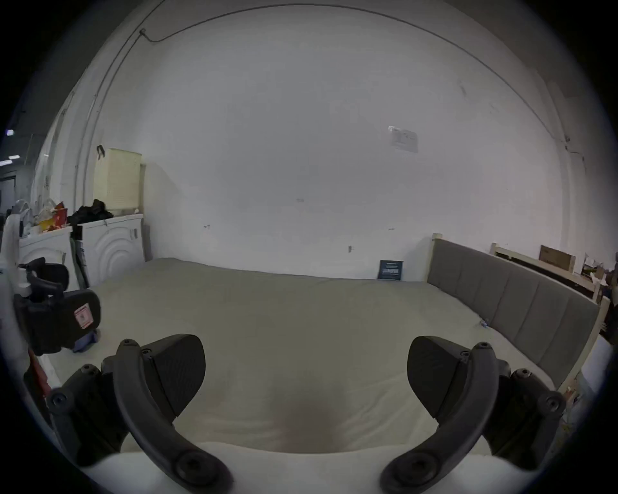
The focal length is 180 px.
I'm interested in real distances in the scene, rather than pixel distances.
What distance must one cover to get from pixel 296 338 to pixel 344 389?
0.232 m

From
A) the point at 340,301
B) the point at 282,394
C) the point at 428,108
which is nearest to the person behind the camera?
the point at 282,394

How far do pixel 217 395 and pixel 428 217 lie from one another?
4.641 feet

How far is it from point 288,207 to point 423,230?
927 millimetres

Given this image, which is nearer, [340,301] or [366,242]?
[340,301]

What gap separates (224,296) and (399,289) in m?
0.912

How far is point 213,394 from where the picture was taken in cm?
29.0

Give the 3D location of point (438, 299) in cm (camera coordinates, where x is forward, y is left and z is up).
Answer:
(77.1, -67.1, -27.2)

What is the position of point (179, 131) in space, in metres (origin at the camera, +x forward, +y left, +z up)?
(0.977, 0.989, 0.891)

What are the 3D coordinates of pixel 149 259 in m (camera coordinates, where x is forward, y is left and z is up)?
(1.179, 1.375, -0.102)

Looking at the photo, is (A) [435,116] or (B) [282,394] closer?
(B) [282,394]

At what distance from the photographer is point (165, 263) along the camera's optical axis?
103.9 centimetres

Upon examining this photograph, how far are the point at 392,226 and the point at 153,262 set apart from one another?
169.2 cm

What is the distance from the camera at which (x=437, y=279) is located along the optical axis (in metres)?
0.944

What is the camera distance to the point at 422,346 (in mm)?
76

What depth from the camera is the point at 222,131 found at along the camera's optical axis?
992mm

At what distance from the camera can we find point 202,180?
1062 millimetres

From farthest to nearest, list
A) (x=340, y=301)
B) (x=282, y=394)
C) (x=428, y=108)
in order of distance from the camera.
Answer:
(x=428, y=108) → (x=340, y=301) → (x=282, y=394)

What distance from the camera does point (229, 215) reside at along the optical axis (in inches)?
43.65

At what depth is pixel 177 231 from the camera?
3.713 ft

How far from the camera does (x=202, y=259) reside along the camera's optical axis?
1.169 m

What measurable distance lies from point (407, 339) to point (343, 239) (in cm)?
71.8

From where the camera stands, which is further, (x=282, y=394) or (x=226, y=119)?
(x=226, y=119)
